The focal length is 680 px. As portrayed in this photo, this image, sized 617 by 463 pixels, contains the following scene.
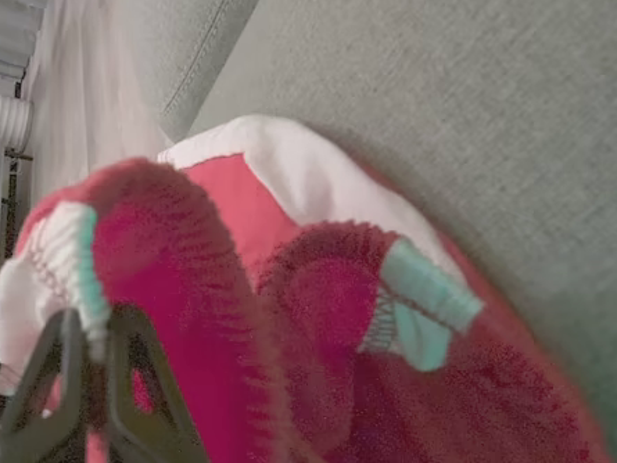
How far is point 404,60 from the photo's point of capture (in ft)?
0.742

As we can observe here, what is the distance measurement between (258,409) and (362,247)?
4.6cm

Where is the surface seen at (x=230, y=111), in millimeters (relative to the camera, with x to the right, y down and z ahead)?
(-38, -59, 348)

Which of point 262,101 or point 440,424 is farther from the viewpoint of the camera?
point 262,101

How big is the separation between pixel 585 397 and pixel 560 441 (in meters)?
0.014

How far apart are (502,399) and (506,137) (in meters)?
0.066

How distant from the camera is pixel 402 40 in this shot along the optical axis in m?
0.228

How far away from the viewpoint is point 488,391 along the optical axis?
0.153m

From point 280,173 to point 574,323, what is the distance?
4.13 inches

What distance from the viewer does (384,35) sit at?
237 millimetres

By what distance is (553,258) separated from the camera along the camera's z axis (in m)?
0.168

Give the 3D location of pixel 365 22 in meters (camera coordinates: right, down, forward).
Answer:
(0.017, -0.069, 0.249)

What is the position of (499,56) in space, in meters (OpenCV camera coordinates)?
(0.045, -0.043, 0.194)

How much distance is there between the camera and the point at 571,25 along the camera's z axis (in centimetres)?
17.8

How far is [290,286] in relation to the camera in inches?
6.19

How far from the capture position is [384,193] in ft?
0.662

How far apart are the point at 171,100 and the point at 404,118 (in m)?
0.386

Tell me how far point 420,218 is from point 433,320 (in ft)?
0.142

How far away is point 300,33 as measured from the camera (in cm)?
29.7
